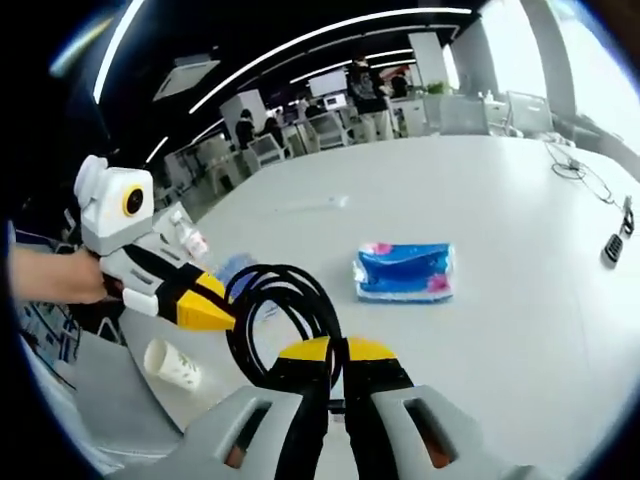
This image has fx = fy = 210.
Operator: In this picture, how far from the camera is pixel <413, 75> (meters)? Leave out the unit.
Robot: 3.364
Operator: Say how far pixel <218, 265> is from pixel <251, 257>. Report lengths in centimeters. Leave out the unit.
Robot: 13.4
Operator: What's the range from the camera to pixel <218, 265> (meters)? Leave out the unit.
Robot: 0.475
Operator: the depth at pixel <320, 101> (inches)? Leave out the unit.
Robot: 115.0
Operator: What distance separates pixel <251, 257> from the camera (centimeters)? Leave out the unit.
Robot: 41.7
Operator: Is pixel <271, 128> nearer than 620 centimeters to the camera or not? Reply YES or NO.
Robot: YES
